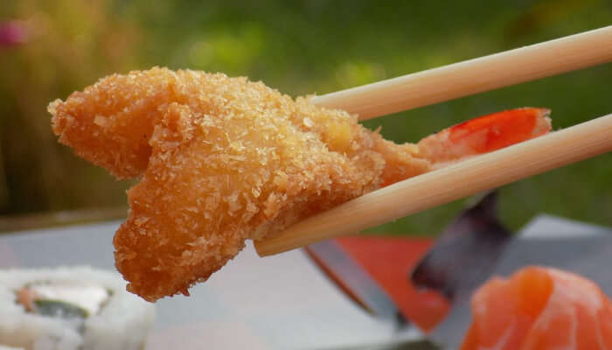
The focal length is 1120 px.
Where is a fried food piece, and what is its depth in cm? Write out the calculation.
Pixel: (217, 165)
Edges: (62, 142), (429, 165)
Span in pixels = sqrt((429 - 62)^2 + (165 - 142)^2) = 368 px
Actual span: about 7.3 cm
Depth = focal length * actual span / span in pixels = 1120 * 7.3 / 368 = 22.2 cm
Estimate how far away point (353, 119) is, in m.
0.242
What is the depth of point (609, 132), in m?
0.241
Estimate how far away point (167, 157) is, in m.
0.218
